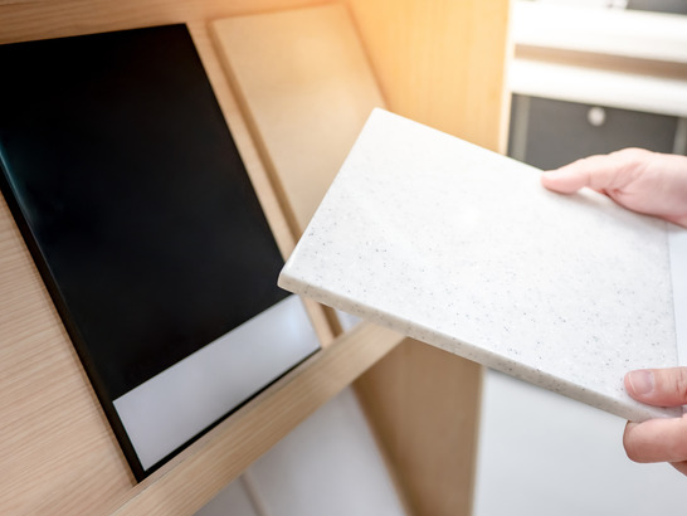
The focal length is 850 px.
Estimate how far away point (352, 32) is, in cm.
69.8
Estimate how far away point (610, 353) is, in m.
0.496
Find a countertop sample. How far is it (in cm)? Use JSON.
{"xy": [517, 268], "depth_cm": 52.3}
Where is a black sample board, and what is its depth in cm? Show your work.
Location: (137, 225)
Edges: (50, 40), (224, 414)
Size in pixels = sqrt((224 - 50)^2 + (414 - 40)^2) = 412 px
True size ≈ 24.1 cm
Depth = focal length * true size / size in pixels = 850 * 24.1 / 412 = 49.7 cm
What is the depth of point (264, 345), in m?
0.564
